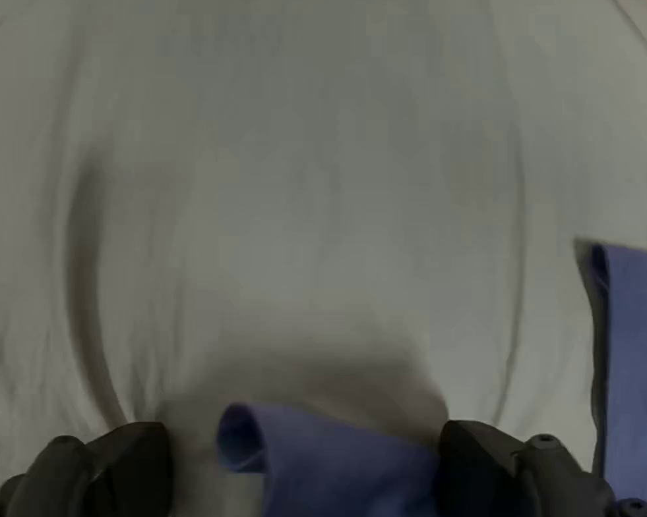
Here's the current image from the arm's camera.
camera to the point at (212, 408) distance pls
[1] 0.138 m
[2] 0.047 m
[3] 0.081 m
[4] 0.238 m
3
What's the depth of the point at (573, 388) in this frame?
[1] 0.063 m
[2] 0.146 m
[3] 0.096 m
3
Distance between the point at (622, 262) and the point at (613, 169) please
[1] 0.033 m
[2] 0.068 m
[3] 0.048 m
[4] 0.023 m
3
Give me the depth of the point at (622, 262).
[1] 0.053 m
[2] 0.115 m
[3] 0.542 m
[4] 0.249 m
2
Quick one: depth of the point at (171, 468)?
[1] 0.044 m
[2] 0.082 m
2
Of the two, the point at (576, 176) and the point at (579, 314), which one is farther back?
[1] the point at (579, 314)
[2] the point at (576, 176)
2
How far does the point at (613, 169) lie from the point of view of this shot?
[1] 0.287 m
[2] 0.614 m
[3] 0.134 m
3
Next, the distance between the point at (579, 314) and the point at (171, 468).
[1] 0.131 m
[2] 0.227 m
1
